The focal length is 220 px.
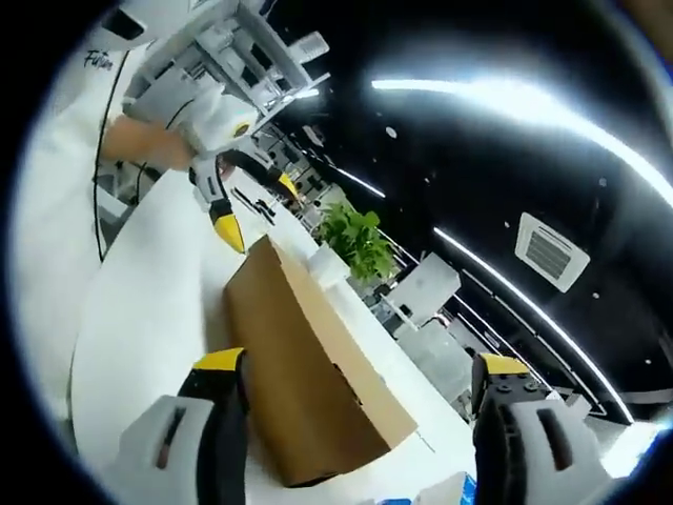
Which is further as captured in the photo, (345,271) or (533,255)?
(533,255)

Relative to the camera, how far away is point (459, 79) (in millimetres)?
1391

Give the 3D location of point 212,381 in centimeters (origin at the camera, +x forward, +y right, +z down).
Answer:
(6.8, -6.0, 5.3)

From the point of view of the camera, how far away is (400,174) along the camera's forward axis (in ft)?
12.537

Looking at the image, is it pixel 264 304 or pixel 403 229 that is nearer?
pixel 264 304

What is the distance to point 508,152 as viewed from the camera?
1.614 meters

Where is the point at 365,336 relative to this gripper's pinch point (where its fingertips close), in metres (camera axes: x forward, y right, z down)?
(0.614, 0.027, 0.223)

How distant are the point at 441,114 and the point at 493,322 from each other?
484.6 centimetres

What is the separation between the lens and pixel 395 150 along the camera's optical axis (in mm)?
3334

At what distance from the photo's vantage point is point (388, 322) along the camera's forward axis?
4403 millimetres

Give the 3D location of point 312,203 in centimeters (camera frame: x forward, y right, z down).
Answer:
(509.0, -99.0, -126.1)

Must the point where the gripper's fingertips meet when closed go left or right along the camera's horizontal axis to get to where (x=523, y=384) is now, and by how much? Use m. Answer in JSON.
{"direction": "right", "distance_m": 0.059}

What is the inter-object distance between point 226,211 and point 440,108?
2584 mm

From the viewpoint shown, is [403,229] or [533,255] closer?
[533,255]

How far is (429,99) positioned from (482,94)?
739 mm

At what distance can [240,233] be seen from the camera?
234mm

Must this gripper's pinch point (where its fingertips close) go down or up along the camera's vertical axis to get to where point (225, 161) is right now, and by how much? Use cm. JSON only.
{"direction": "up", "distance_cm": 18.6}

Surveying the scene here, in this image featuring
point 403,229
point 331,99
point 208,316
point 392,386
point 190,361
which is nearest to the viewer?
point 190,361

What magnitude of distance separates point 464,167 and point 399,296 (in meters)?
3.786

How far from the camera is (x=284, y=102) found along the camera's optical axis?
5.469 ft

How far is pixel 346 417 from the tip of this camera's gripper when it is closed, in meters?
0.064

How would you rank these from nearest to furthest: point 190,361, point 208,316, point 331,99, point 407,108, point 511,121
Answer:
point 190,361 < point 208,316 < point 511,121 < point 407,108 < point 331,99

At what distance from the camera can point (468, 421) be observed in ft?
5.446

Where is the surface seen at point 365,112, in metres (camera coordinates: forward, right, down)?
(3.044, 0.175, -2.353)

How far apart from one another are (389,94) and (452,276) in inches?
181.18

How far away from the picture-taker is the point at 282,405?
0.520 feet

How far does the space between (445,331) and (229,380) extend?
1.255m
